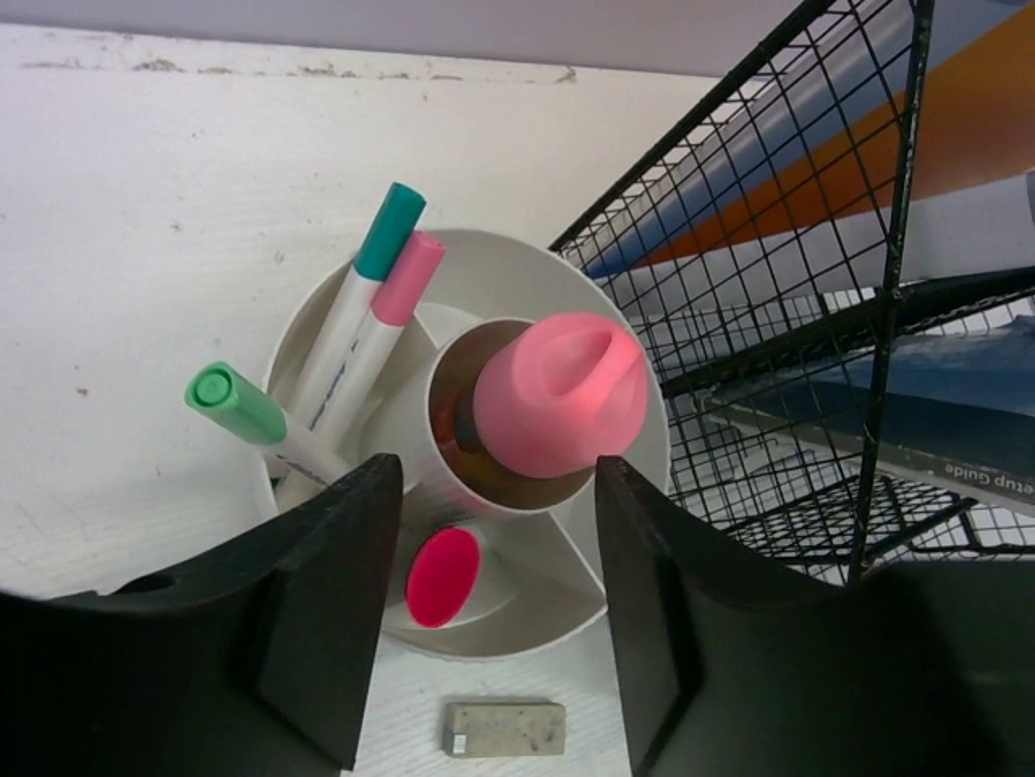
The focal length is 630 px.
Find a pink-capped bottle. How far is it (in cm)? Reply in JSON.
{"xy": [555, 400], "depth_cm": 15.8}
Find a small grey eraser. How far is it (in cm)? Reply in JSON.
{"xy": [490, 729], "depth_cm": 27.2}
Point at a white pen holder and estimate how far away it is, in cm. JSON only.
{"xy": [526, 607], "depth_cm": 23.2}
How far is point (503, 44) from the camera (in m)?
0.366
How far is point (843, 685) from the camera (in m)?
0.044
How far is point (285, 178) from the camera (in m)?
0.303
